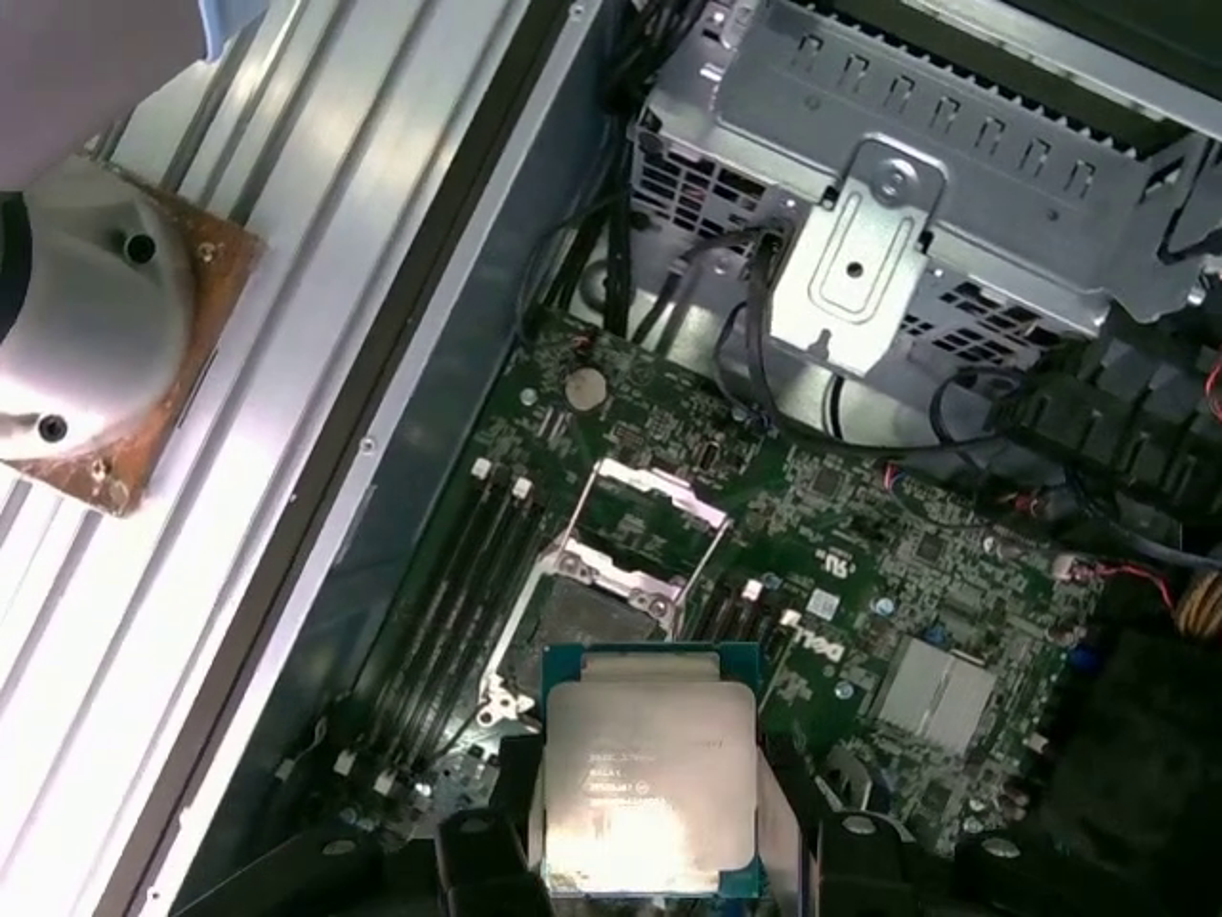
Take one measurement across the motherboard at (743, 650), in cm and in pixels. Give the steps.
Real span: about 30.3 cm
Edges: (432, 522), (1021, 766)
Span in the image = sqrt((1021 - 432)^2 + (766 - 522)^2) = 638 px
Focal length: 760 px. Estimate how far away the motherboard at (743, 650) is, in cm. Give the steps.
Distance = focal length * real span / span in the image = 760 * 30.3 / 638 = 36.1 cm
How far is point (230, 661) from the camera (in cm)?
20.9
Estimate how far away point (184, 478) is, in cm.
38.2
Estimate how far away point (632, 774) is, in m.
0.152
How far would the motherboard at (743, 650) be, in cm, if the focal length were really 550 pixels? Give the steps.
Distance = focal length * real span / span in the image = 550 * 30.3 / 638 = 26.1 cm
